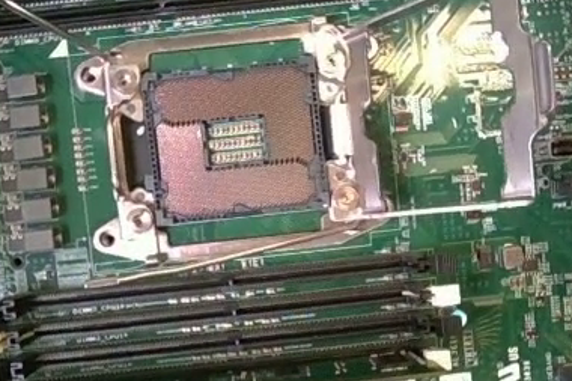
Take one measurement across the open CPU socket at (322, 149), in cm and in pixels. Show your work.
True size ~ 7.7 cm
Opposite edges: (299, 22), (340, 243)
Apparent size = sqrt((340 - 299)**2 + (243 - 22)**2) = 225 px
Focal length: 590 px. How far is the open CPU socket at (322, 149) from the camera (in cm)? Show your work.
Distance from the camera = focal length * true size / apparent size = 590 * 7.7 / 225 = 20.2 cm
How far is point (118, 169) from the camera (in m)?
0.201
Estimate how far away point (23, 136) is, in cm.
19.9
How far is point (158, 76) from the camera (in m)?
0.200
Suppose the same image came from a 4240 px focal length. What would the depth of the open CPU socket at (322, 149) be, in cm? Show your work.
Distance from the camera = focal length * true size / apparent size = 4240 * 7.7 / 225 = 145.1 cm
